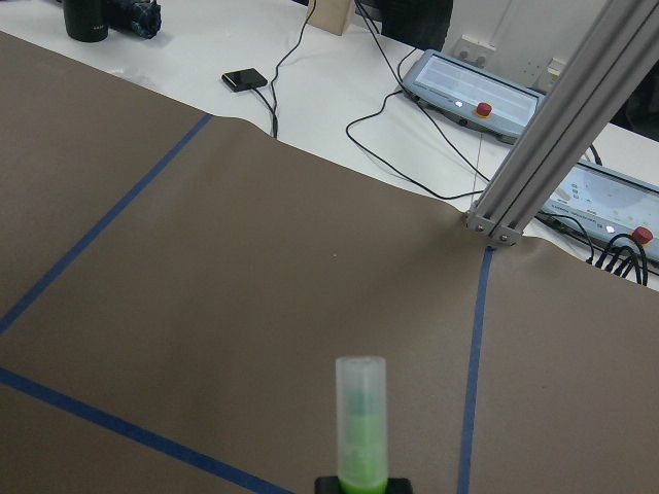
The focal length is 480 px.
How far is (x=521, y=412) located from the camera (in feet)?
1.484

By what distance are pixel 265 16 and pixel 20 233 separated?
2.761ft

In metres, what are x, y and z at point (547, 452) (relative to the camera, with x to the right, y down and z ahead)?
(0.197, 0.184, 0.432)

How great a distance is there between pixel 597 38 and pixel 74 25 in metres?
0.836

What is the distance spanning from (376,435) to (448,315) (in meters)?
0.373

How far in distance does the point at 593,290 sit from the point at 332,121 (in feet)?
1.725

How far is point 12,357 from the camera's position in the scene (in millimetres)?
376

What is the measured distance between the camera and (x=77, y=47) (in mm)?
848

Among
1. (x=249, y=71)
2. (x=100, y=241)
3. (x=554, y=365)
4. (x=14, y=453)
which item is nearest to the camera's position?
(x=14, y=453)

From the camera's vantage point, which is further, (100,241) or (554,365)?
(554,365)

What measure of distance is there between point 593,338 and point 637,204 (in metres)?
0.491

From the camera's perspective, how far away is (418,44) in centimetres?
124.1

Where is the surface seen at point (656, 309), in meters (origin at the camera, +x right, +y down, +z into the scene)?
(0.407, 0.075, 0.593)

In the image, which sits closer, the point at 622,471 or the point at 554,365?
the point at 622,471

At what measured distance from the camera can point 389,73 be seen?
1.060 metres

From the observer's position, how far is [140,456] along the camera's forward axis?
0.352 m

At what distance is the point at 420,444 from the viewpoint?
409mm

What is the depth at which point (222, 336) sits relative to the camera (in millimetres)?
432

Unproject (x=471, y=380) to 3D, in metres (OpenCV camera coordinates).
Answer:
(0.137, 0.127, 0.462)

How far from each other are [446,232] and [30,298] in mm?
446

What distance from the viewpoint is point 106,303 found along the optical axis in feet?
1.398

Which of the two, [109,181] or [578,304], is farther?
[578,304]

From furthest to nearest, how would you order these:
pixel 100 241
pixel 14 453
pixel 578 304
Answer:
pixel 578 304
pixel 100 241
pixel 14 453
